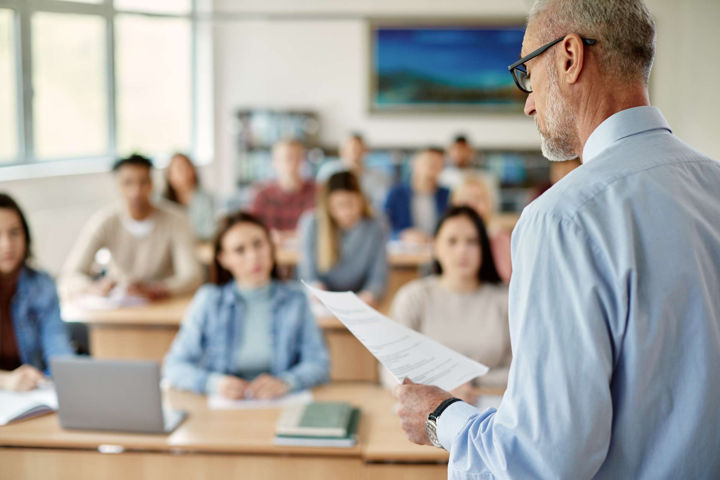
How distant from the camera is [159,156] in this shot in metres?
7.20

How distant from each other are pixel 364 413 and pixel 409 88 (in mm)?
6206

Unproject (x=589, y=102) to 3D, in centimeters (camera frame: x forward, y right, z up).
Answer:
(101, 35, 21)

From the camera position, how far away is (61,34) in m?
5.59

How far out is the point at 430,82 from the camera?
311 inches

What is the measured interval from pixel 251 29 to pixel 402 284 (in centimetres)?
455

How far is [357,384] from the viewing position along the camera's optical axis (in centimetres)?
253

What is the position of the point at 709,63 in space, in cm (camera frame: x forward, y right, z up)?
(364, 194, 98)

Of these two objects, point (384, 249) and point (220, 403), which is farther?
point (384, 249)

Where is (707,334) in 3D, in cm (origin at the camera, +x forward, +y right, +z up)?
(90, 48, -13)

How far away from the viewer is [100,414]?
200cm

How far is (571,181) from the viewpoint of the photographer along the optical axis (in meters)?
0.94

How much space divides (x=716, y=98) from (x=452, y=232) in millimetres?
1596

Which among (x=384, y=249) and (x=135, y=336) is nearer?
(x=135, y=336)

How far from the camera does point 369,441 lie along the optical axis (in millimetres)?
1971

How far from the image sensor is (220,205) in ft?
23.7

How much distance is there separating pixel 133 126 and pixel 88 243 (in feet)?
10.3

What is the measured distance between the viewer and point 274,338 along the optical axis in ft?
8.63

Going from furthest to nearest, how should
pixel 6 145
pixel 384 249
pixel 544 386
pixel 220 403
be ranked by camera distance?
pixel 6 145 → pixel 384 249 → pixel 220 403 → pixel 544 386

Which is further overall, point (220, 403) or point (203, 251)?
point (203, 251)

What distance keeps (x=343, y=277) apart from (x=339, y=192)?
0.53m

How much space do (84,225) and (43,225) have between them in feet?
1.71

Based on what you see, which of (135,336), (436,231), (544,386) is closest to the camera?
(544,386)
